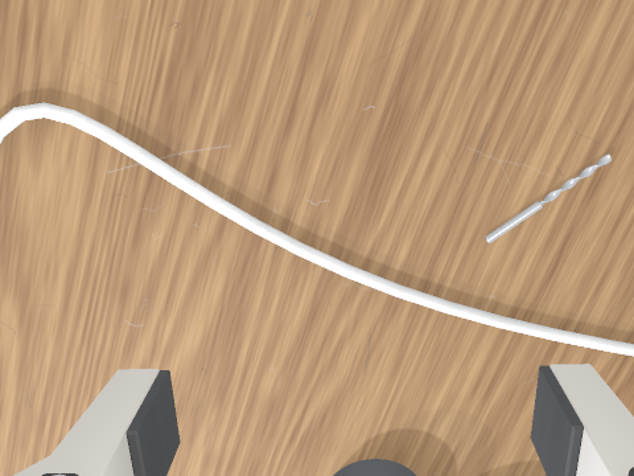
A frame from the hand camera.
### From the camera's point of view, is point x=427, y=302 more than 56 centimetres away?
No.

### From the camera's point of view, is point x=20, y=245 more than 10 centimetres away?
Yes.

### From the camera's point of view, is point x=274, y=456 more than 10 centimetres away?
Yes.

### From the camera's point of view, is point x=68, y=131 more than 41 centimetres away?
No.

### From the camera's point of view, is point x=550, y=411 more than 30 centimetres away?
No.

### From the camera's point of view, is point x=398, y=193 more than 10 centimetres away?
Yes.

